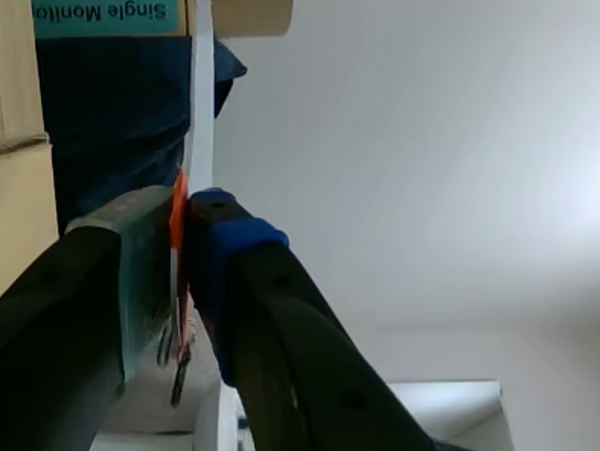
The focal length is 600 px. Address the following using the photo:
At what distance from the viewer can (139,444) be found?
224.8 cm

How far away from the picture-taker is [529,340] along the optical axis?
243.9cm

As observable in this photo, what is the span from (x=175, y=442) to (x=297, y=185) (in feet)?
4.094

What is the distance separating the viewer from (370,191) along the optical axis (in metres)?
1.605

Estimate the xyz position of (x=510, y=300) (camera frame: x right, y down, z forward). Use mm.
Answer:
(742, 265, 2207)

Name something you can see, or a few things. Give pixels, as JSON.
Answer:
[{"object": "paddle", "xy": [201, 86]}]

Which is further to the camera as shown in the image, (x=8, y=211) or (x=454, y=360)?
(x=454, y=360)

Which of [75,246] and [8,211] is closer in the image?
[75,246]

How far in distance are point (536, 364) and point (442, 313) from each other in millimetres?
442

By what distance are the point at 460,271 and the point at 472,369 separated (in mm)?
585

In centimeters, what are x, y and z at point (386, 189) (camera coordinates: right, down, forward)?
(22.3, -9.6, 159.9)

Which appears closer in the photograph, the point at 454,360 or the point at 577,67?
the point at 577,67

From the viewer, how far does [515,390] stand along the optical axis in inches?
93.19

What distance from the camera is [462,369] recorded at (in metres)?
2.412

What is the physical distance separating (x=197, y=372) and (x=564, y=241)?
1.480m

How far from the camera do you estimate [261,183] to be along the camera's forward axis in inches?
61.54

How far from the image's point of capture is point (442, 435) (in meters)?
2.744

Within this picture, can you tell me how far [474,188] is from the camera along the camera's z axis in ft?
5.241
